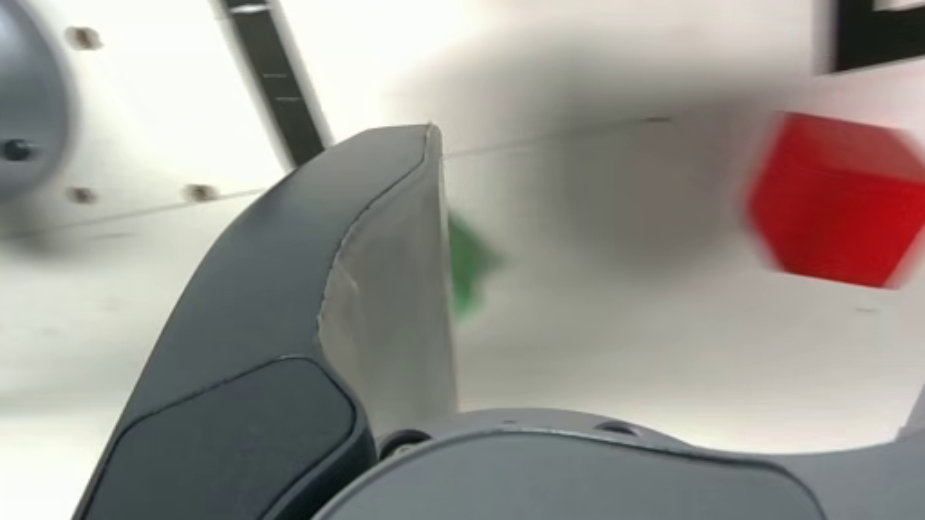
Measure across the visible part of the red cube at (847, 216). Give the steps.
Real size ≈ 5.3 cm
Endpoints: (835, 280), (867, 124)
Size in pixels = √((867 − 835)² + (280 − 124)²) = 159 px
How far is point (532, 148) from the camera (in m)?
0.255
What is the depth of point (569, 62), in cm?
23.6
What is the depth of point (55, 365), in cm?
34.3
